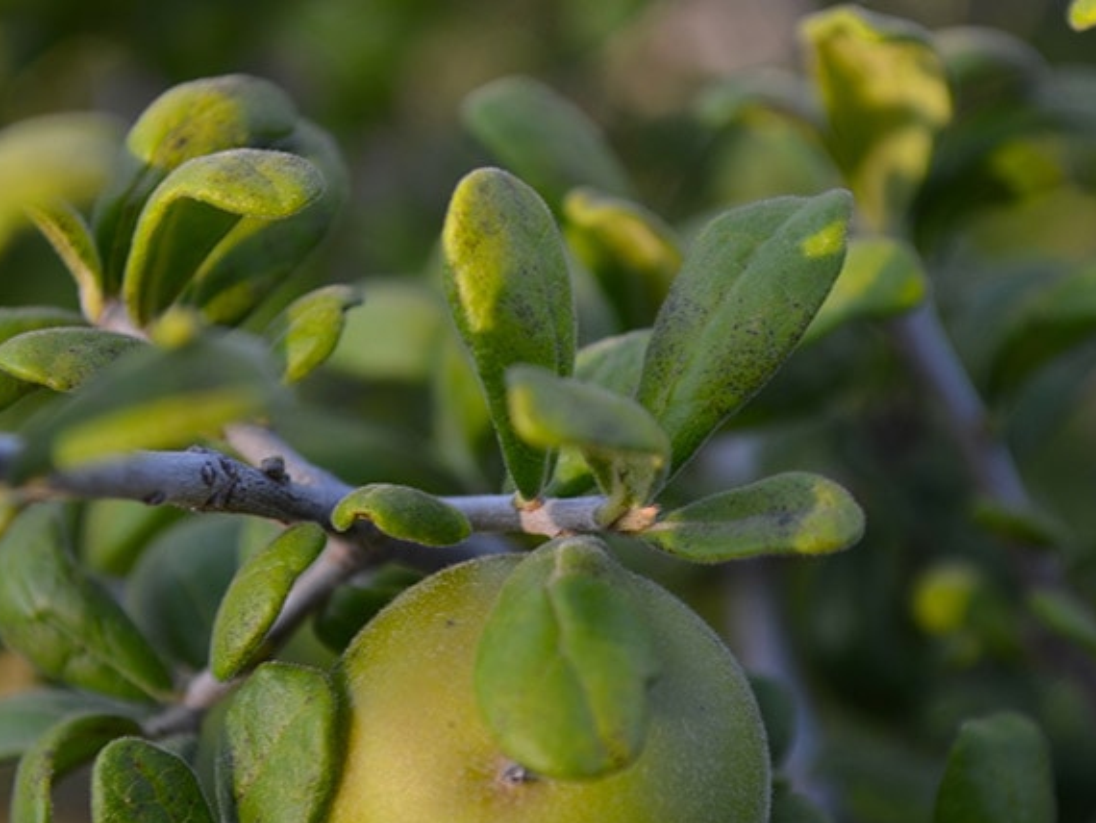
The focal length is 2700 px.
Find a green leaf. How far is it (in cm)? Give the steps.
Location: (508, 297)
Edges: (493, 170), (531, 497)
Apparent size = √((531 − 493)² + (497 − 170)²) = 329 px
True size ≈ 1.8 cm
Depth = focal length × true size / apparent size = 2700 × 1.8 / 329 = 14.8 cm
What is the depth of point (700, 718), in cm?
14.0
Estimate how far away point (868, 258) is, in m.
0.18
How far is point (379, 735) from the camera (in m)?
0.14
